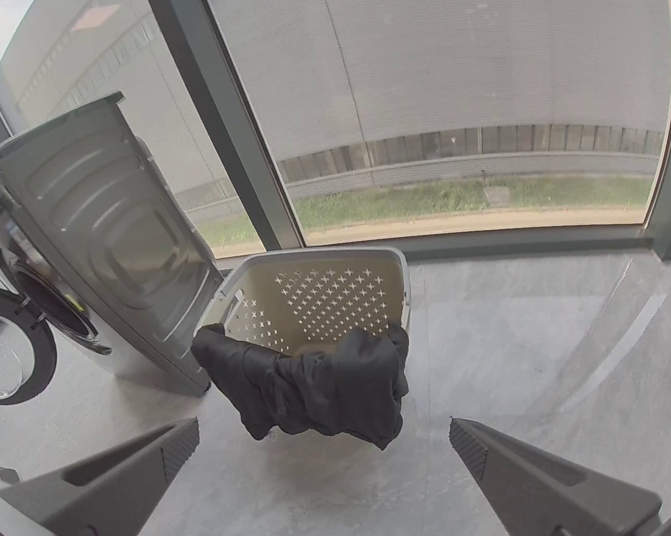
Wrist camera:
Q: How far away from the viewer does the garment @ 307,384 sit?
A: 35.6 centimeters
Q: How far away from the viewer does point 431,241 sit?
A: 96.5 centimeters
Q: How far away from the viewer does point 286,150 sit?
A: 85.3 centimeters
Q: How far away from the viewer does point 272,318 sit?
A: 67.8 centimeters
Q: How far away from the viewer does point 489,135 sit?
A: 71.6 centimeters
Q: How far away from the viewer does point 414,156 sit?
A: 80.8 centimeters
